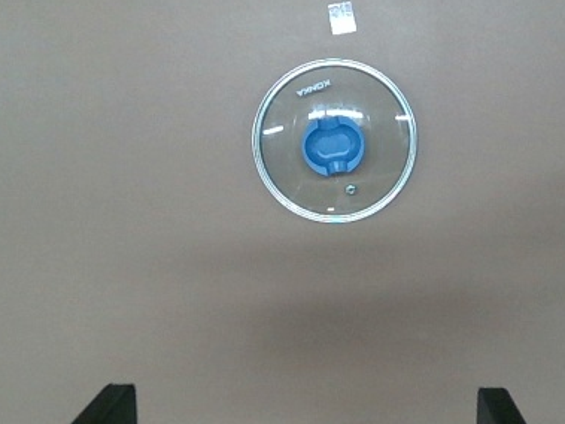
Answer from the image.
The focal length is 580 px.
Prompt: What's the distance between the gripper's fingertips and the blue knob? In cm, please. Digits only.
Response: 42.1

